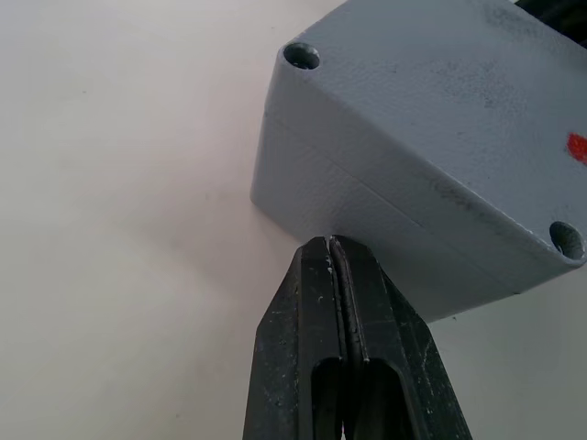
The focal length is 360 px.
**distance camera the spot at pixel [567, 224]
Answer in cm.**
6.8 cm.

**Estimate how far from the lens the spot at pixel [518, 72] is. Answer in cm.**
8.8 cm.

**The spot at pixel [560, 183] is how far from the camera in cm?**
7.3 cm.

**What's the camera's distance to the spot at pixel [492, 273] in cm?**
7.5 cm.

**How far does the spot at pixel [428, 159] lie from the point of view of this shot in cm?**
6.7 cm.

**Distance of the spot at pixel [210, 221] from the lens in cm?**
11.9 cm.

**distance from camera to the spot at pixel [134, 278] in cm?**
10.7 cm.

